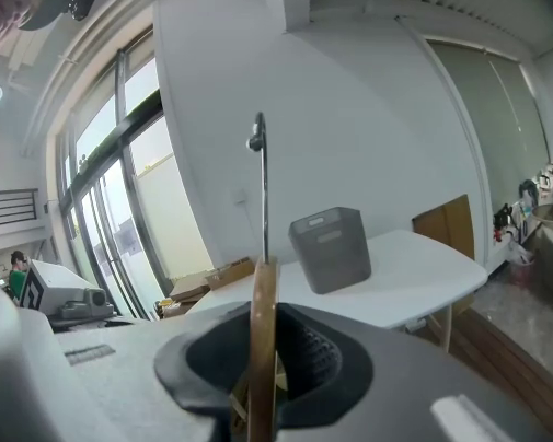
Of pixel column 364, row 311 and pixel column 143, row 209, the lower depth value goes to pixel column 364, row 311.
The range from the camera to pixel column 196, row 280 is 102.5 cm.
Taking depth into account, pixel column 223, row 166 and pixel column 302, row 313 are 113.6 cm apart.
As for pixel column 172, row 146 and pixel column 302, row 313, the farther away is pixel column 172, row 146.
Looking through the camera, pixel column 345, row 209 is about 70.2 cm away.
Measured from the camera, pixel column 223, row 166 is 107.3 cm away.
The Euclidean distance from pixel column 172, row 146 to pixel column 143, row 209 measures 97.8 cm.
